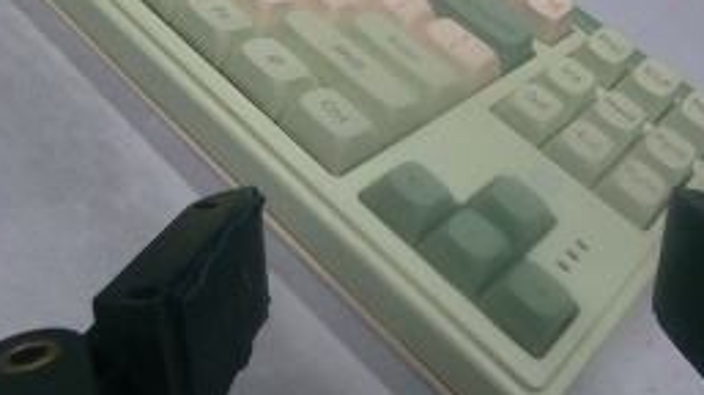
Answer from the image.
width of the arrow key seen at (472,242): 1.7cm
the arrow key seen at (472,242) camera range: 13.9cm
